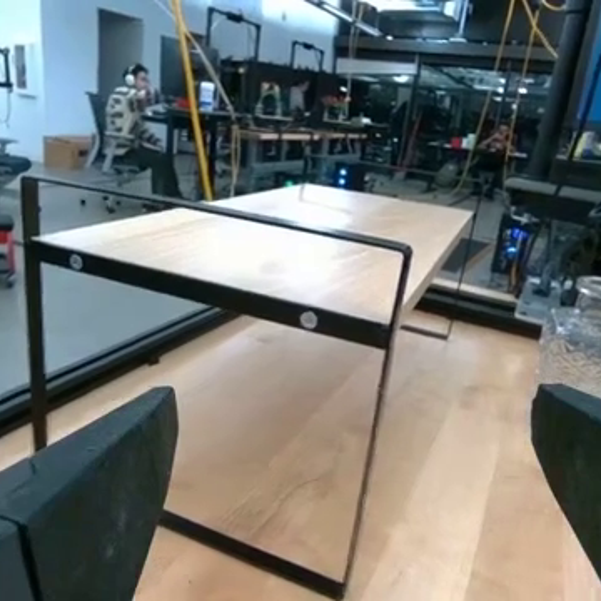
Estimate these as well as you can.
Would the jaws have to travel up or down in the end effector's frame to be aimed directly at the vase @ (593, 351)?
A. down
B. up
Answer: A.
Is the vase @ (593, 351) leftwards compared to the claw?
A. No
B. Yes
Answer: A.
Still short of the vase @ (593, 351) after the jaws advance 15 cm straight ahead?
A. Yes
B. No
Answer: A.
